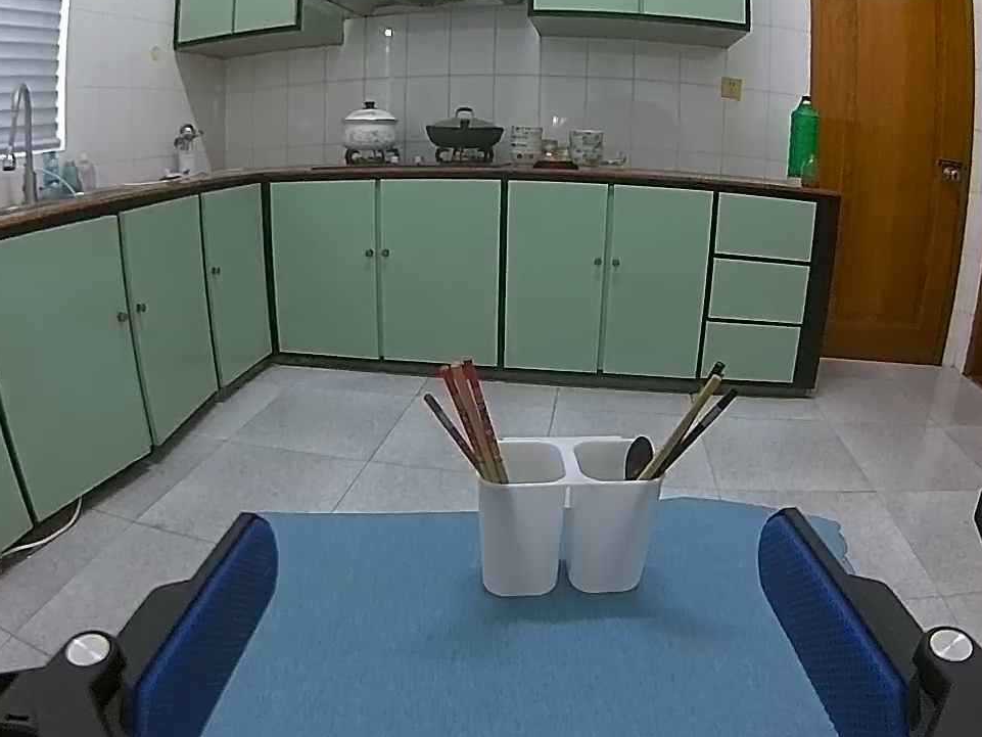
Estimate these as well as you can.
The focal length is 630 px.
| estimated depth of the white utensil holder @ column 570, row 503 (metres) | 0.48 |
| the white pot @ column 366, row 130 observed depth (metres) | 2.30 |
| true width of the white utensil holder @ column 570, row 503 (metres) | 0.14 |
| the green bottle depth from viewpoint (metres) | 2.08 |
